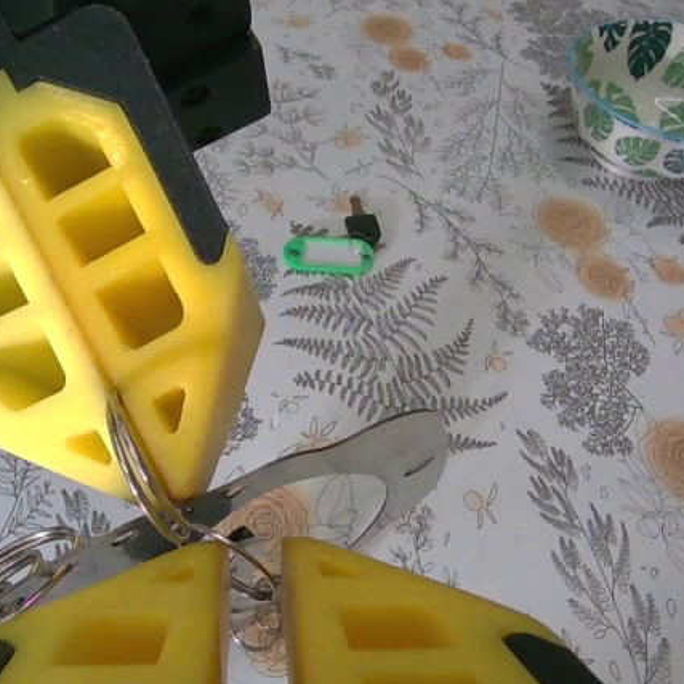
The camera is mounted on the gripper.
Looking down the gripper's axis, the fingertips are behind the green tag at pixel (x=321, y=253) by 25 centimetres.
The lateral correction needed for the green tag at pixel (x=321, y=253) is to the right.
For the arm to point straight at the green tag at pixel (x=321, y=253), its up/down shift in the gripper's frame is 3 centimetres down.
